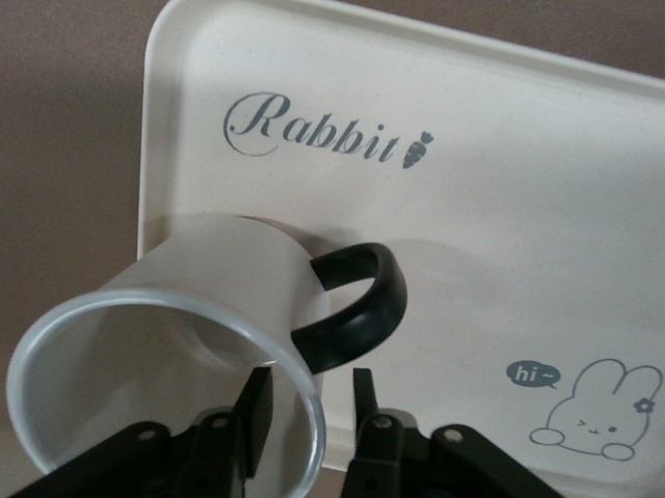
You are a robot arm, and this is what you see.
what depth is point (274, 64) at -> 6.2 inches.
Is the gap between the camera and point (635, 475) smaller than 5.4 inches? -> Nope.
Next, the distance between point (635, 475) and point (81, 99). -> 13.5 inches.
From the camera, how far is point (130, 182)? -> 7.2 inches.
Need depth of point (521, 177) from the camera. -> 6.7 inches.
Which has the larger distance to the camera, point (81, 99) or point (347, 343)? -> Point (81, 99).
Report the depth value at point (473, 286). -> 7.5 inches.
